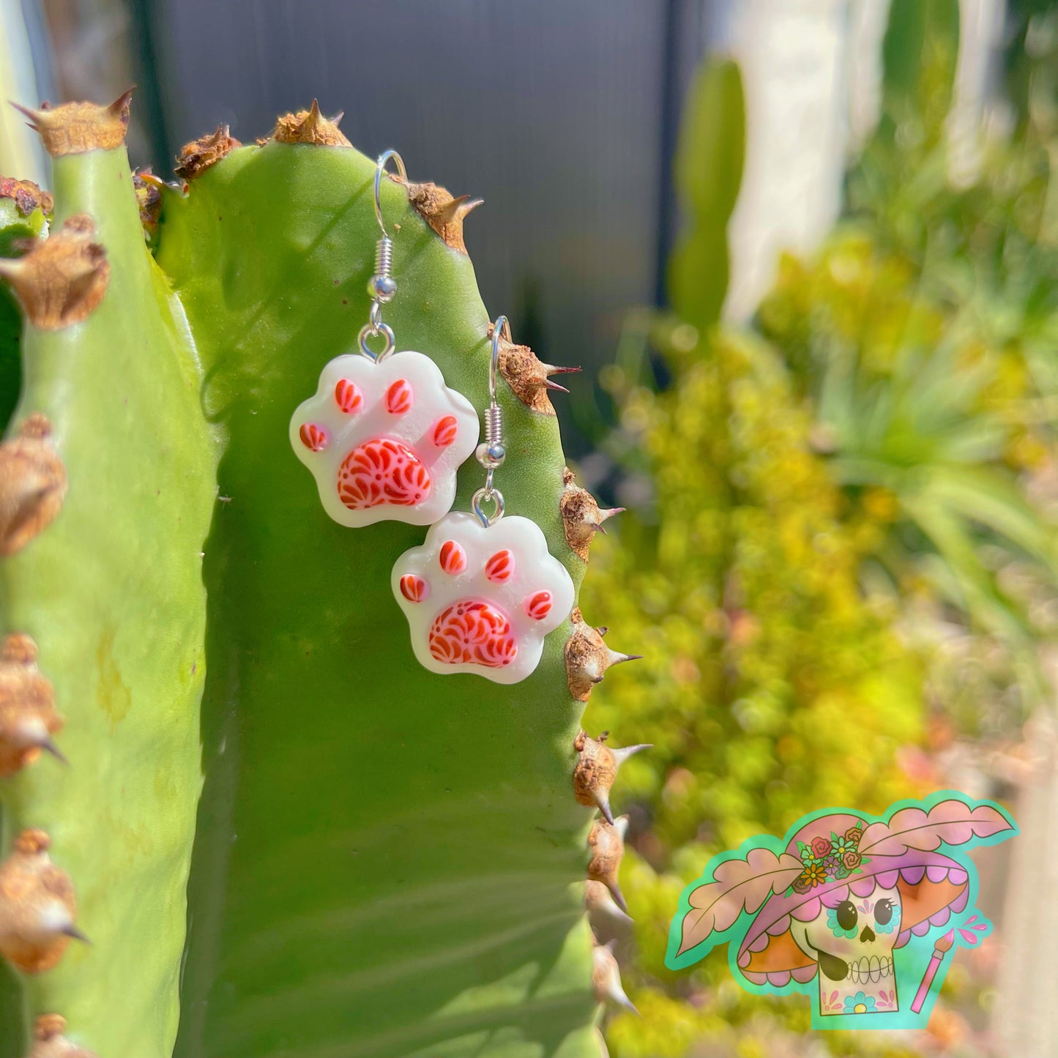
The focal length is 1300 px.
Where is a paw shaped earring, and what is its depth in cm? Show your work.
Location: (385, 420)
Endpoints: (382, 157), (385, 518)
Size in pixels = √((385 - 382)² + (518 - 157)²) = 361 px
Real size ≈ 3.9 cm
Depth = focal length · real size / size in pixels = 1300 · 3.9 / 361 = 14.0 cm
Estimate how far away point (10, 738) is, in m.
0.107
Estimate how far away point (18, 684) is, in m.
0.108
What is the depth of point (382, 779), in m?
0.156
